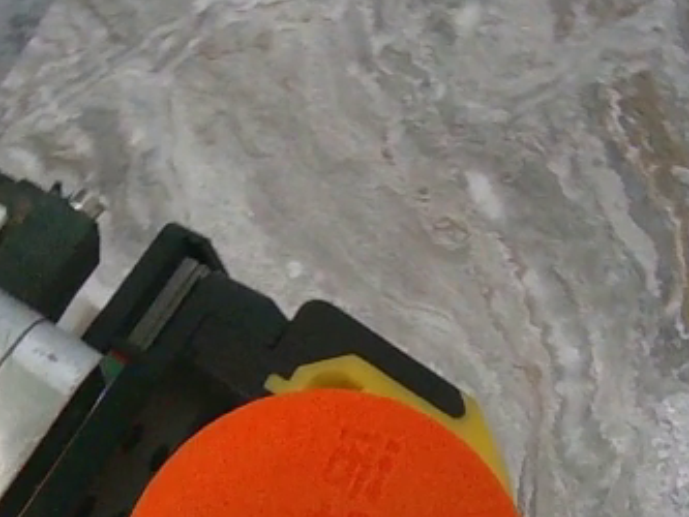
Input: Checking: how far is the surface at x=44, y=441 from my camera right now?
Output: 0.095 metres.
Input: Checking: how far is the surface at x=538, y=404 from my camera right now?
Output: 0.370 metres.
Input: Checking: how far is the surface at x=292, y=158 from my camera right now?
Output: 0.490 metres.
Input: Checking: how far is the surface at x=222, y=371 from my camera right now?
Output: 0.159 metres.
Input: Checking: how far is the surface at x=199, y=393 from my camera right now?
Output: 0.168 metres.
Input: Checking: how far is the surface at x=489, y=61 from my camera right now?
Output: 0.449 metres.
